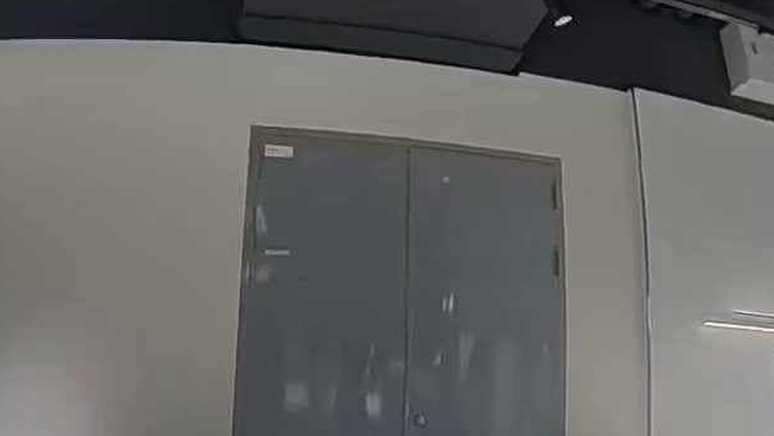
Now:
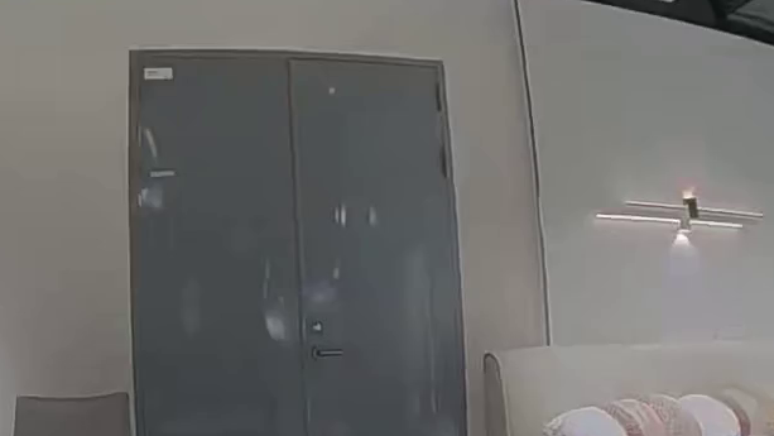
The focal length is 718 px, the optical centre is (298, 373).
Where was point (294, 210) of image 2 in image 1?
[406, 299]
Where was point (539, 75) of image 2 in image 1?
[654, 176]
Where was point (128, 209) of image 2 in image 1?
[239, 284]
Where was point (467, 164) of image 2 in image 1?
[580, 264]
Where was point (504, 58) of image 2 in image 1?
[620, 158]
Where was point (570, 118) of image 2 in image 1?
[682, 222]
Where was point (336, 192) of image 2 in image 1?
[448, 284]
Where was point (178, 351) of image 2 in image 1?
[278, 432]
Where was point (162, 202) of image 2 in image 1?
[271, 279]
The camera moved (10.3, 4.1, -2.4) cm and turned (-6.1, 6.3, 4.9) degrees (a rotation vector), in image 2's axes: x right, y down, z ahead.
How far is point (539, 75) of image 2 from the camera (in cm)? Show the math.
Match in image 1: (654, 176)
Lens distortion: too large to triangulate
Depth ≈ 324.6 cm
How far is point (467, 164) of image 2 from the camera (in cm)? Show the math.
Match in image 1: (580, 264)
Lens distortion: too large to triangulate
Depth ≈ 319.2 cm
